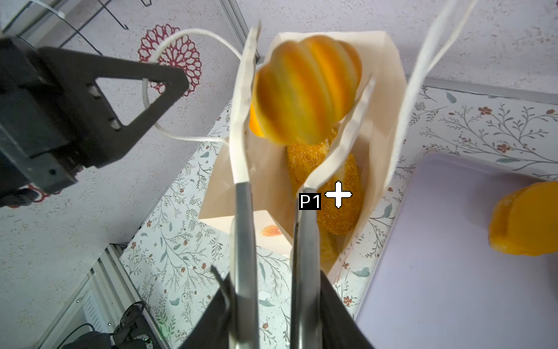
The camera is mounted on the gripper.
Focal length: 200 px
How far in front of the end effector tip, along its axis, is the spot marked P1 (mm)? ~144 mm.
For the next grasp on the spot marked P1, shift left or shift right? Right.
